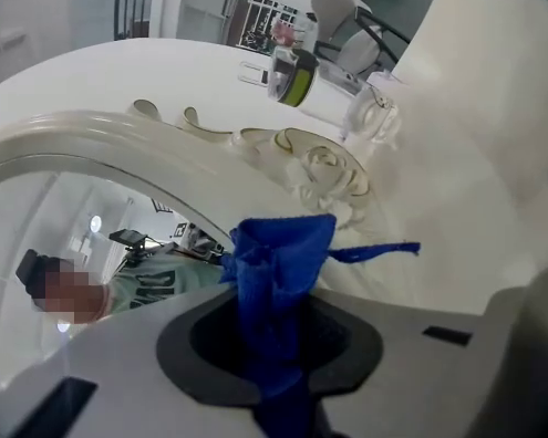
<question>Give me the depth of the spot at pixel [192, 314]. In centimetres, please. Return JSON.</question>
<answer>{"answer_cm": 6.8}</answer>
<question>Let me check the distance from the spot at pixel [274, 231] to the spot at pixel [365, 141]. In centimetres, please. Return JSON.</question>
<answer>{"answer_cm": 20.0}</answer>
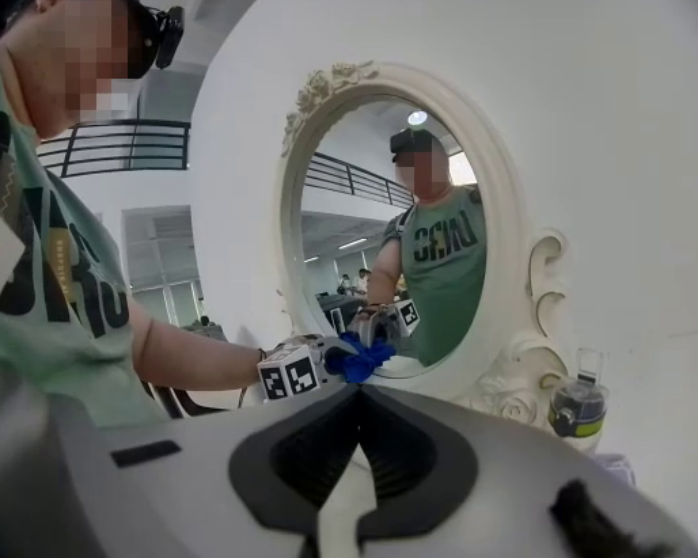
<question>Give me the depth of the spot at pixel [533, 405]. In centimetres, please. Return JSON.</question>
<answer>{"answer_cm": 17.4}</answer>
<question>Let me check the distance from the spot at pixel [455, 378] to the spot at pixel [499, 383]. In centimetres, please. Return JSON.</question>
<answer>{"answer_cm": 6.0}</answer>
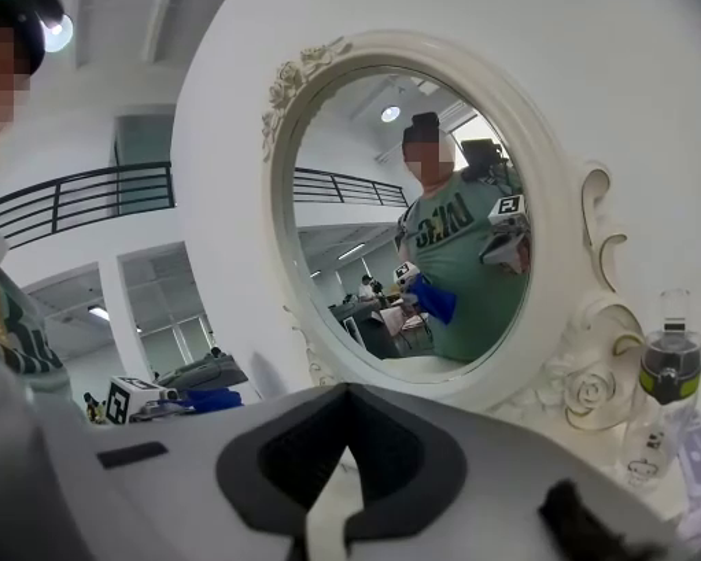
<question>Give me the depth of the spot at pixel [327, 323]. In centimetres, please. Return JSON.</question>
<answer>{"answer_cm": 43.7}</answer>
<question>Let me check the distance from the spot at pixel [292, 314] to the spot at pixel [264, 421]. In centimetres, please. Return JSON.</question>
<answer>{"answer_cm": 42.8}</answer>
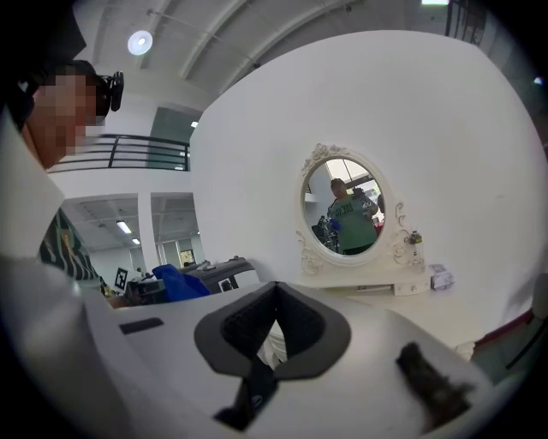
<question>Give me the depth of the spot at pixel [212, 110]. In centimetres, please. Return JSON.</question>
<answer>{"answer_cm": 155.3}</answer>
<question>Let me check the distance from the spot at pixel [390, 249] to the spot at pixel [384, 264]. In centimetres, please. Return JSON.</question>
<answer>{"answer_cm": 8.1}</answer>
